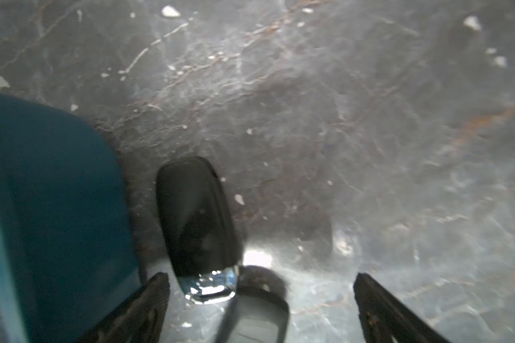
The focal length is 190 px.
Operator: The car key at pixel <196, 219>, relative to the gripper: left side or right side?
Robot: left
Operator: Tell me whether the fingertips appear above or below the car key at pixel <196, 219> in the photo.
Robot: below
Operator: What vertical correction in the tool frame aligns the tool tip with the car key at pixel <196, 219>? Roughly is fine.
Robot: up by 0.02 m
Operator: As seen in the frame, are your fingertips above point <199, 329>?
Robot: yes
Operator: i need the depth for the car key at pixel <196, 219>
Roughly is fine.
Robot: about 0.10 m
